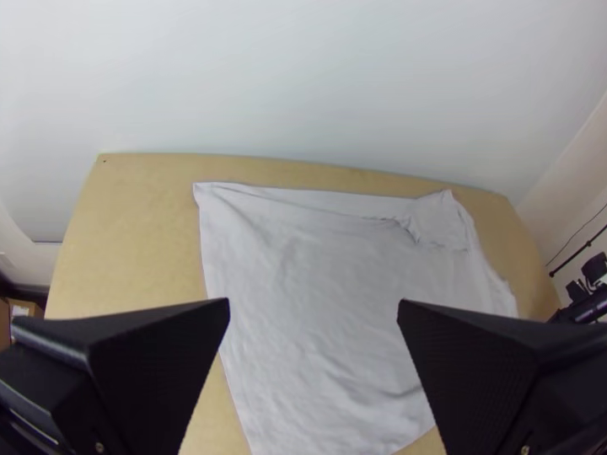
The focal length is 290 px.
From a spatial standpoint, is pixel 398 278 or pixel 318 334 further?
pixel 398 278

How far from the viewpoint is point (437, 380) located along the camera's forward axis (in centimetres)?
7.2

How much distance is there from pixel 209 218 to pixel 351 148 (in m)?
0.37

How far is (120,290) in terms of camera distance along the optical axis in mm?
366

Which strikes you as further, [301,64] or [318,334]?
[301,64]

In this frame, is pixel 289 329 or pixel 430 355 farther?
pixel 289 329

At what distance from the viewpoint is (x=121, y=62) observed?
382 millimetres

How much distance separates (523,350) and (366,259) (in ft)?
1.58

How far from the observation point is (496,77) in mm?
531

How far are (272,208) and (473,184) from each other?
711 millimetres

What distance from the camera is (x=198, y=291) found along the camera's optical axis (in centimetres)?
40.4

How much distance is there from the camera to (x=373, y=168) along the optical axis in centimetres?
73.0

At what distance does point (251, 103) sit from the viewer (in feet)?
1.73

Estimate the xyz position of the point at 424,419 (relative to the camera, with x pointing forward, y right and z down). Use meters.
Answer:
(0.352, 0.185, 0.299)

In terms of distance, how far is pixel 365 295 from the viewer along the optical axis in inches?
18.52

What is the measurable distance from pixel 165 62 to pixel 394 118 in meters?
0.49

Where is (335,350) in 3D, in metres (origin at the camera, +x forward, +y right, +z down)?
(0.401, 0.047, 0.181)

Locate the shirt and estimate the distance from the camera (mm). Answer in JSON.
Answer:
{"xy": [324, 296], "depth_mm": 452}
